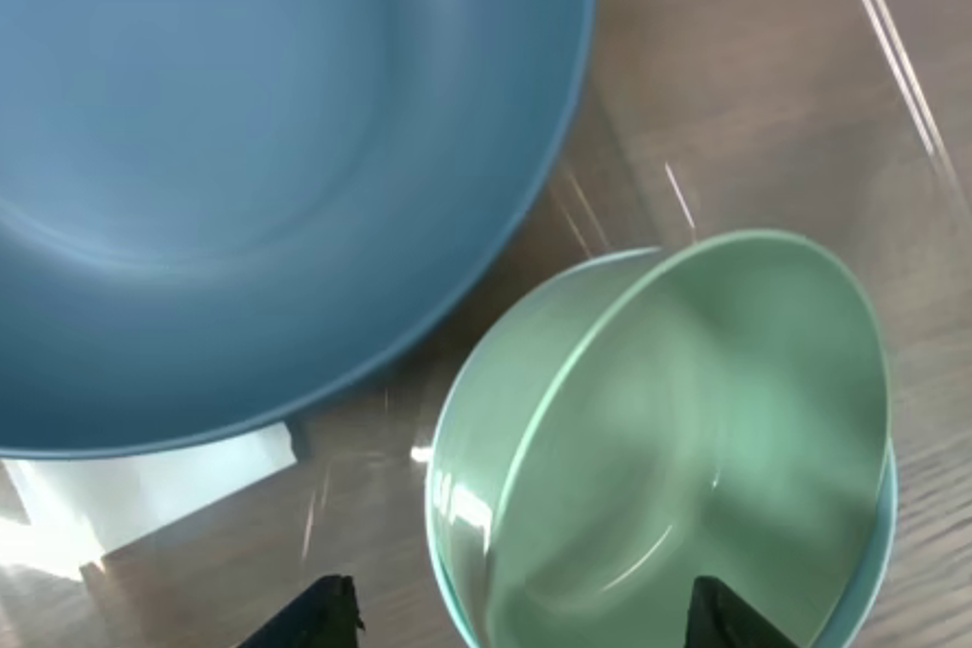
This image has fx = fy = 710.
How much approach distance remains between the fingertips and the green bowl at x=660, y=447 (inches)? 3.8
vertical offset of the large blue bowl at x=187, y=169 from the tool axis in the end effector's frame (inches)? up 1.4
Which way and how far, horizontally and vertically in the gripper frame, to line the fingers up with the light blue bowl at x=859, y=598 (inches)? right 3.2 / down 2.2
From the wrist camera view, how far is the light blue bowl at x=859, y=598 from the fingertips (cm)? 11.5
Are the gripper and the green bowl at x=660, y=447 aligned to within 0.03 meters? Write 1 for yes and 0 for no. 0
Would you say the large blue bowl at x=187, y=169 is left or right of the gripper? left
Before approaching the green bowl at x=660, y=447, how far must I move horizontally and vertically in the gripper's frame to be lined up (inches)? right 1.5 / down 1.4
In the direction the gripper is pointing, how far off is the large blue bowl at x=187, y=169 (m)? 0.118
